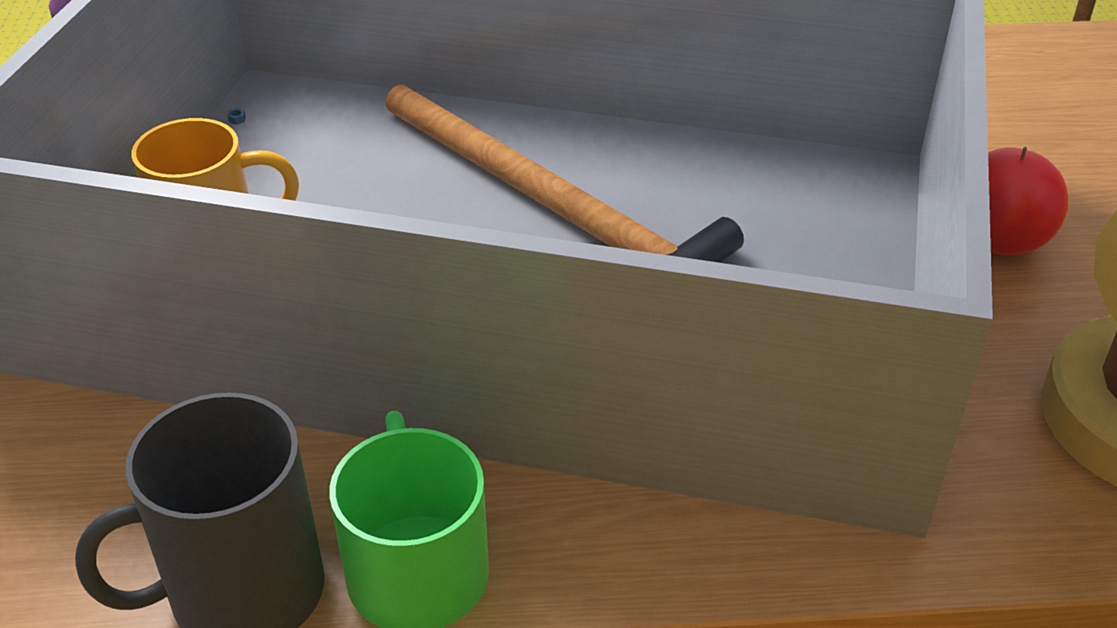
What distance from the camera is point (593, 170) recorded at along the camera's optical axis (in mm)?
1001

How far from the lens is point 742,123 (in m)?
1.035

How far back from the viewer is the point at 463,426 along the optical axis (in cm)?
76.4

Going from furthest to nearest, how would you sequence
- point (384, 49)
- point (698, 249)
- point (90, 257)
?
point (384, 49), point (698, 249), point (90, 257)

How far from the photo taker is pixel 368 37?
1.063 meters

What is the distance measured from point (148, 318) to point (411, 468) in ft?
0.628

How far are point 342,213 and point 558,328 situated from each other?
0.132m

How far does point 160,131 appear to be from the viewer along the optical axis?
2.955 feet

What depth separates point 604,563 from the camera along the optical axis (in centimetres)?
72.1

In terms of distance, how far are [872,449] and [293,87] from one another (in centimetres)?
62.2

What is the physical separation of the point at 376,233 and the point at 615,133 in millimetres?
402

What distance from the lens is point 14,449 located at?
78.6 centimetres

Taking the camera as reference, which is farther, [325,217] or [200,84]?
[200,84]

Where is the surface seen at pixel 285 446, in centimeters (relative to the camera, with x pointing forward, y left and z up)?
(67.3, 14.4, -7.0)

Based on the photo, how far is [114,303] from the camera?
764mm

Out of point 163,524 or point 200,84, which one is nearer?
point 163,524

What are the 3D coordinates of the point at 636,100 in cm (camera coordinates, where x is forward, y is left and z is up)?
(104.4, -6.4, 17.5)
